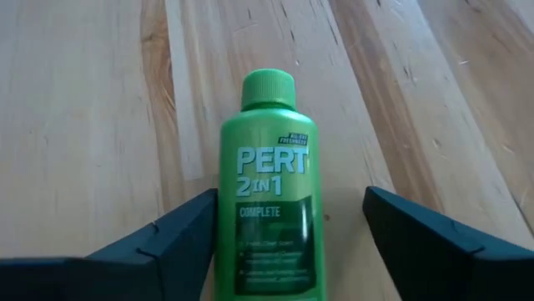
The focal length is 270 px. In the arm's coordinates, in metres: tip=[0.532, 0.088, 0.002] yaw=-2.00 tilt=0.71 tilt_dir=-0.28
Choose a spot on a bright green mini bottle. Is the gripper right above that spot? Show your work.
Bright green mini bottle: at (269, 254)
Where the gripper would land: (298, 195)
Offset right in the picture: about -0.009 m
Offset up in the picture: about -0.022 m
Picture right, in the arm's axes = (cos(yaw), sin(yaw)) = (cos(-2.00), sin(-2.00)) = (-0.416, -0.909)
Picture up, in the arm's axes = (-sin(yaw), cos(yaw)) = (0.909, -0.416)
Move = offset right * picture right + offset up * picture up = -0.009 * (-0.416, -0.909) + (-0.022) * (0.909, -0.416) = (-0.016, 0.017) m
Target = tip + move = (0.532, 0.088) + (-0.016, 0.017) = (0.516, 0.105) m
Length of the move = sqrt((-0.016)^2 + 0.017^2) = 0.023 m
Lined up (within 0.02 m)? 0.023 >= 0.02, so no
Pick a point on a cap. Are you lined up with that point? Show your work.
Cap: at (268, 83)
Where the gripper would land: (298, 195)
Offset right in the picture: about -0.010 m
Offset up in the picture: about 0.038 m
Picture right, in the arm's axes = (cos(yaw), sin(yaw)) = (cos(-2.00), sin(-2.00)) = (-0.416, -0.909)
Picture up, in the arm's axes = (-sin(yaw), cos(yaw)) = (0.909, -0.416)
Move = offset right * picture right + offset up * picture up = -0.010 * (-0.416, -0.909) + 0.038 * (0.909, -0.416) = (0.039, -0.007) m
Target = tip + move = (0.532, 0.088) + (0.039, -0.007) = (0.571, 0.081) m
Length of the move = sqrt(0.039^2 + (-0.007)^2) = 0.040 m
Lined up (within 0.02 m)? 0.040 >= 0.02, so no
